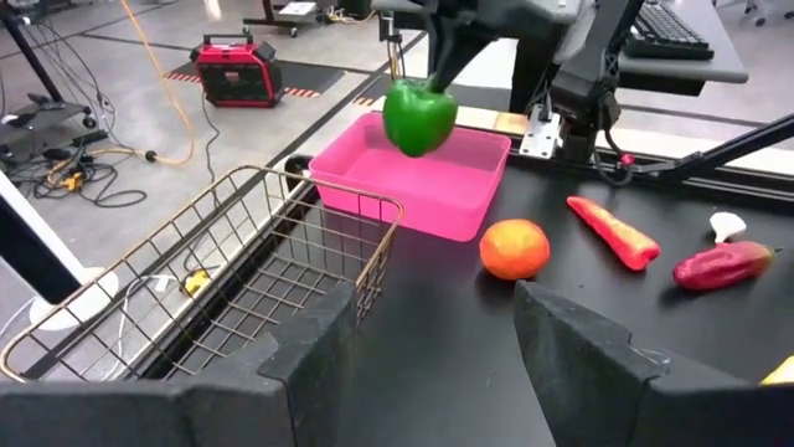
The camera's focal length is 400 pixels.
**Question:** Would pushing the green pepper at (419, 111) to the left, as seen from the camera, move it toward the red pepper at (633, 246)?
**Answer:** no

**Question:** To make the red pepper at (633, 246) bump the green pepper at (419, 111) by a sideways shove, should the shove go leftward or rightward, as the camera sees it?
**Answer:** leftward

